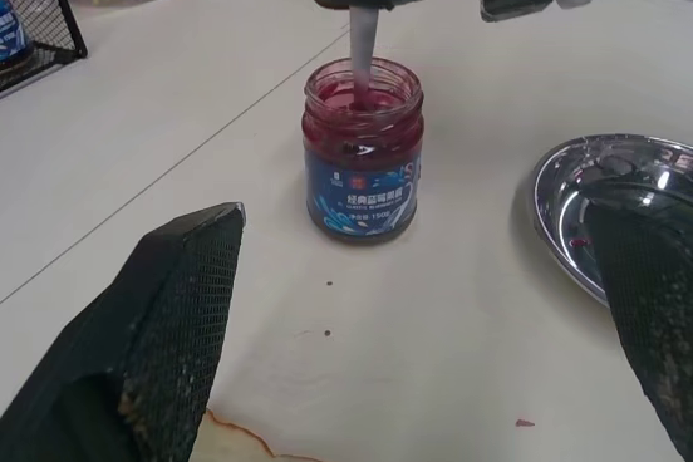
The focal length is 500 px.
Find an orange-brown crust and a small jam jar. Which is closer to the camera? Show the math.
Orange-brown crust: at (269, 451), depth ≈ 17.4 cm
Small jam jar: at (362, 147), depth ≈ 21.3 cm
Compare the depths: 17.4 < 21.3
Closer: orange-brown crust
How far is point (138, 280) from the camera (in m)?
0.066
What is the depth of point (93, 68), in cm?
39.5
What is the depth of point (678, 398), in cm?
7.2
